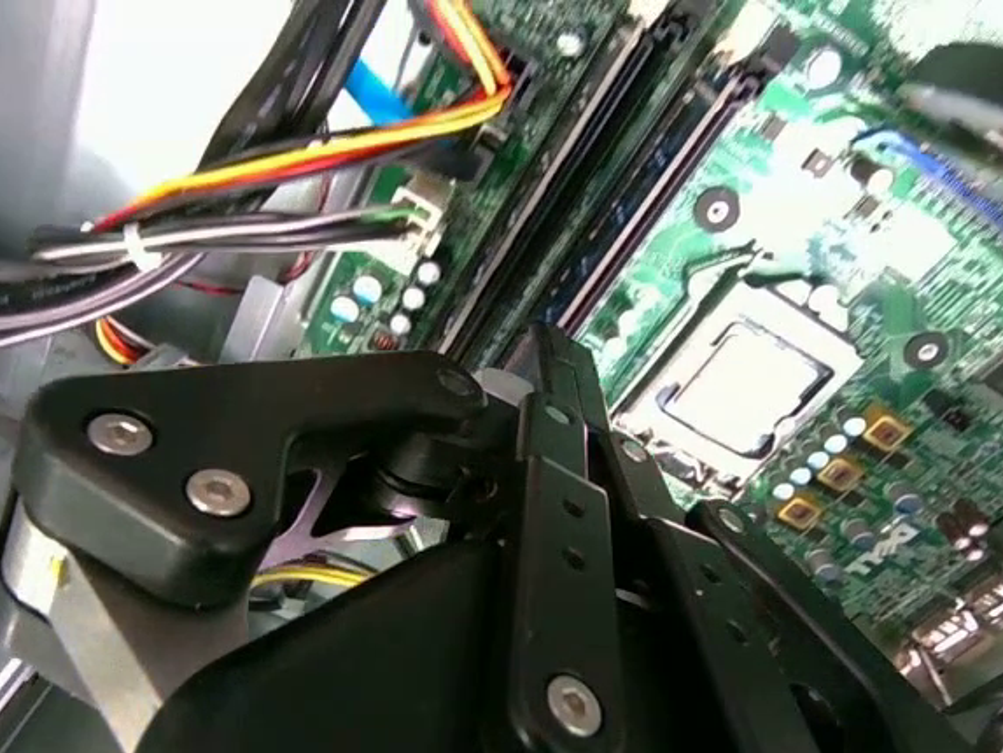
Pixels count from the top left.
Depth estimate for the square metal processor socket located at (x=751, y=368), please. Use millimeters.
198 mm.
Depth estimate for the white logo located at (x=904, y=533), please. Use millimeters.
232 mm.
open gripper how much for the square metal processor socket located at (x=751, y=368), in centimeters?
5.5 cm.
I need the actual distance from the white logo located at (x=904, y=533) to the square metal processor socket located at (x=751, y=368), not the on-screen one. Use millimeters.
90 mm.
